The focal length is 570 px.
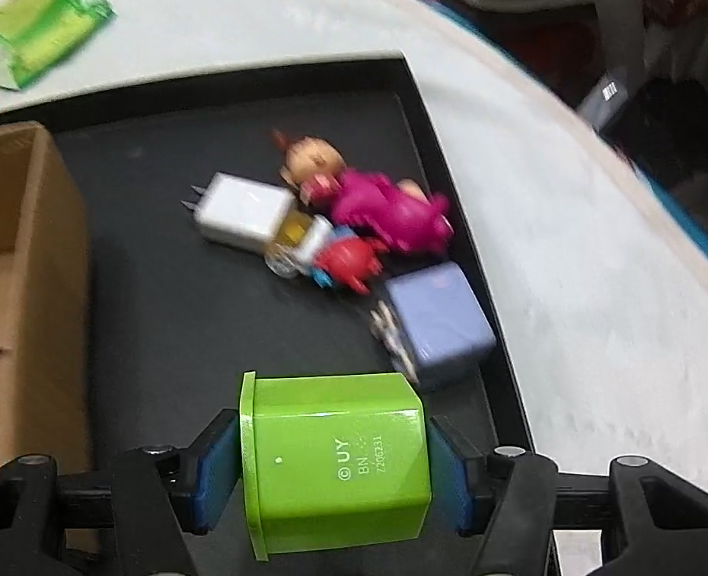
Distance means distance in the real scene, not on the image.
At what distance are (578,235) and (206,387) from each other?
0.761ft

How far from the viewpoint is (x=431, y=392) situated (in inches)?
11.01

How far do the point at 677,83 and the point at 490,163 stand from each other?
57.0cm

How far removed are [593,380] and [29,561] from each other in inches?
11.14

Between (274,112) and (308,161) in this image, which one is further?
(274,112)

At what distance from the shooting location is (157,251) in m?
0.315

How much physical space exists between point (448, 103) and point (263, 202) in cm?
16.0

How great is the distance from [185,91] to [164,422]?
0.221m

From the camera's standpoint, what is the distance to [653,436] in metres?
0.265

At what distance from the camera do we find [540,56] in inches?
27.12

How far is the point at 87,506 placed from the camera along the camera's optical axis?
0.085 metres

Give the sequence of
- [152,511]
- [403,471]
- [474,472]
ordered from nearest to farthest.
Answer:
[152,511], [474,472], [403,471]

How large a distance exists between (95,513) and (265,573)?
6.71 inches

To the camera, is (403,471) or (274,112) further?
(274,112)

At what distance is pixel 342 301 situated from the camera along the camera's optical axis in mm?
303

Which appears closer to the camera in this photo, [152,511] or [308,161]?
[152,511]

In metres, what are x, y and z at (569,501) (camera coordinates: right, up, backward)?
(0.038, -0.037, -0.089)

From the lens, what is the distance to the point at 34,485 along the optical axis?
0.252 feet

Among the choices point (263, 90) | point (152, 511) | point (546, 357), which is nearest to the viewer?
point (152, 511)

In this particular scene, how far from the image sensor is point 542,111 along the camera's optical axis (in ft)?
1.238

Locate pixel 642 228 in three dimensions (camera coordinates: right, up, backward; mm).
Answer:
(186, 38, -330)

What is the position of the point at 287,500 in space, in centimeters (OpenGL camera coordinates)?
(-1.5, -4.7, -12.0)

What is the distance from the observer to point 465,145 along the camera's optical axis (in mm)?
361
